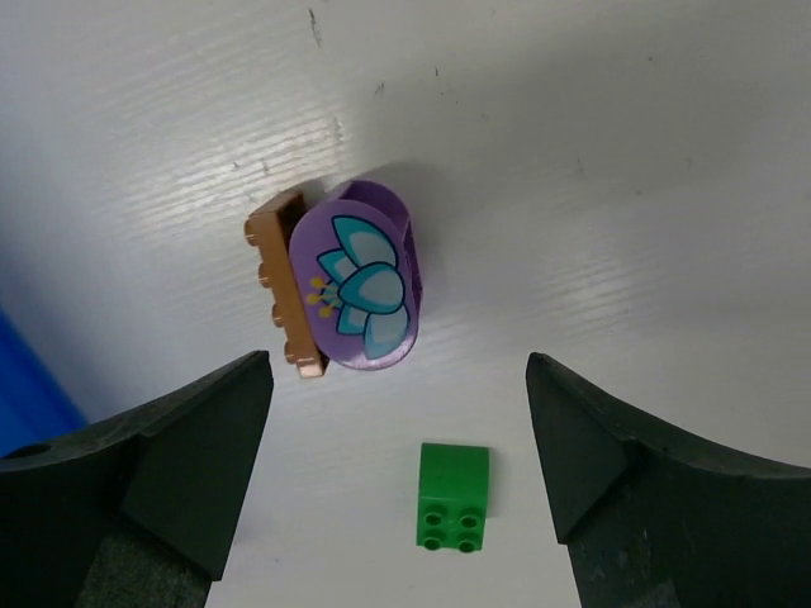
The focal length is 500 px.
Operator: Considering the location of the green brick located at <455, 498>, what displacement along the camera's left/right, up/down and forward/back would the brown brick located at <285, 285> need to reach it? Use mm.
Robot: 62 mm to the right; 94 mm down; 52 mm forward
Operator: Check this for me: is the green brick located at <455, 498> narrower than 20 mm?
Robot: no
